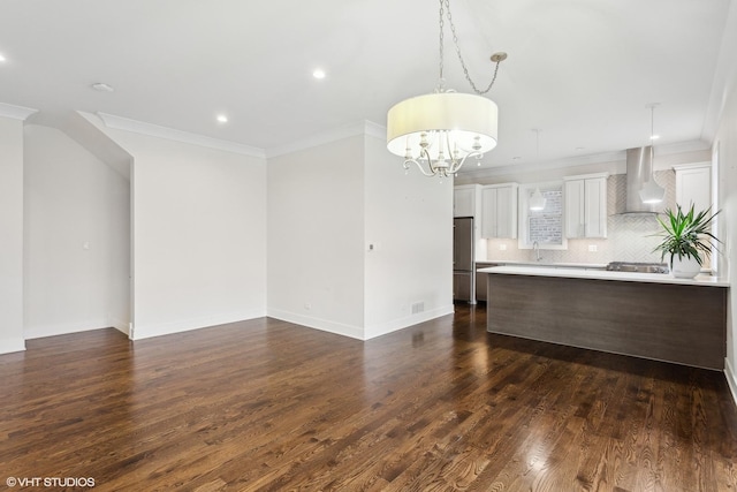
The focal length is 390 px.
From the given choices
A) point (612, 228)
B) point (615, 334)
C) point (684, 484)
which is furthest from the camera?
point (612, 228)

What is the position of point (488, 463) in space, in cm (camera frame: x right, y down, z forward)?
(67, 122, 221)

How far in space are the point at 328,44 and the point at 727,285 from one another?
4094 millimetres

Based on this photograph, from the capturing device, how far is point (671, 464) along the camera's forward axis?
2182mm

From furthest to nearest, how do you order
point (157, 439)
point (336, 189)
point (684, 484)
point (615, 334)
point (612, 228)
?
point (612, 228)
point (336, 189)
point (615, 334)
point (157, 439)
point (684, 484)

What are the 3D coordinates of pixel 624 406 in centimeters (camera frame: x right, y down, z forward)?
(192, 120, 295)

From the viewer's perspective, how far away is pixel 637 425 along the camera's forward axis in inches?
104

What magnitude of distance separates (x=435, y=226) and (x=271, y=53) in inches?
150

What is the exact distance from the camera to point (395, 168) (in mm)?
5422

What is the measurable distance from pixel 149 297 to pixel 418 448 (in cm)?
414

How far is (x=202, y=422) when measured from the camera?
2.71 m

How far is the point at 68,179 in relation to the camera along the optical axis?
5207 mm

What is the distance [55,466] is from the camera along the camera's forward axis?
7.16 feet

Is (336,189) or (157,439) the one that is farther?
(336,189)

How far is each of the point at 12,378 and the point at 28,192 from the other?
2.51 meters

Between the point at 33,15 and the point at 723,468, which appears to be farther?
the point at 33,15

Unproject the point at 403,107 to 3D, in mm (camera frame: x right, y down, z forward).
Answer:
(200, -787, 2244)

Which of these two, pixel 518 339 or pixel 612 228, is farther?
pixel 612 228

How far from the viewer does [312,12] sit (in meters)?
2.51

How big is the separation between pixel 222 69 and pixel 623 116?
4447 millimetres

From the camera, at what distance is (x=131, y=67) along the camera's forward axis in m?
3.32

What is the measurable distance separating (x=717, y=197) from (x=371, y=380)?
460 cm

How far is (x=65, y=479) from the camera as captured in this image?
206cm
